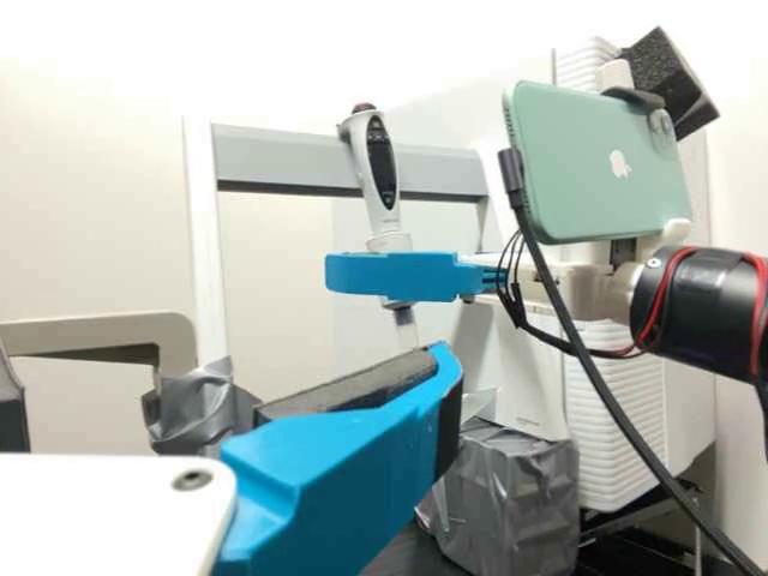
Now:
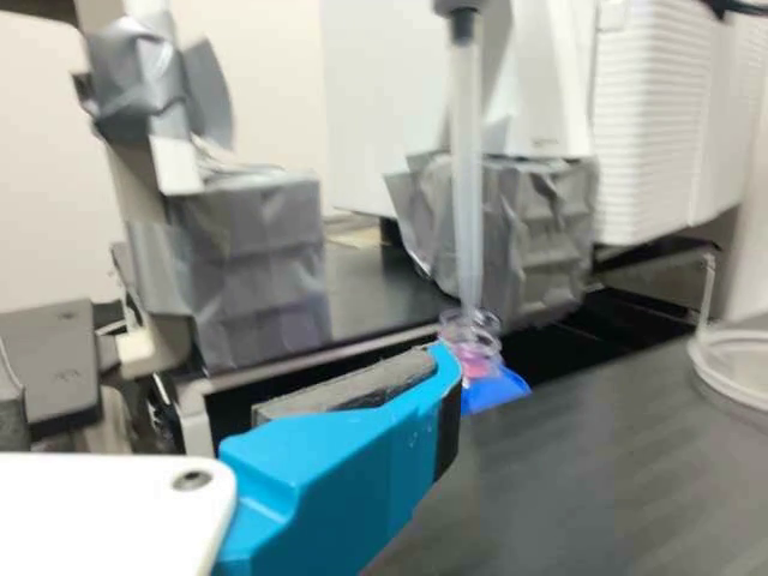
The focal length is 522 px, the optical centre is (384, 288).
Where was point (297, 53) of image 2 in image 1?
[310, 288]
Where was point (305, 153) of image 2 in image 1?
[312, 371]
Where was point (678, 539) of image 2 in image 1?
out of view
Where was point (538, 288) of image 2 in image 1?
[532, 560]
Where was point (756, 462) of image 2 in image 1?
out of view
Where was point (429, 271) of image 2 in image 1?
[429, 525]
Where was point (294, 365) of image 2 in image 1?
out of view
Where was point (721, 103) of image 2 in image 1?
[677, 371]
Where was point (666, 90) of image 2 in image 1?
[625, 375]
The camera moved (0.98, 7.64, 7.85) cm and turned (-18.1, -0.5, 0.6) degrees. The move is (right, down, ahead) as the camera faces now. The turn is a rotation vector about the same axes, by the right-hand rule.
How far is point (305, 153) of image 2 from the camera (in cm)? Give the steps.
In image 1: (312, 371)
Lens distortion: small
Corrected for the turn = (312, 371) rotated by (18.1, 0.5, -0.6) degrees = (317, 205)
Parallax in y = 205 - 153 = 52 px
Pixels from centre = 205 - 288 = -83 px
Depth = (focal length × move down - pixels from centre × move ahead) / parallax = (522 × 7.64 - (-83) × 7.85) / 52 = (3988.08 - (-651.55)) / 52 = 4639.63 / 52 = 89.2 cm
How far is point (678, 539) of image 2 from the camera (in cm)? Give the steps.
In image 1: out of view, so can't triangulate
Depth by eye ≈ 18.7 cm
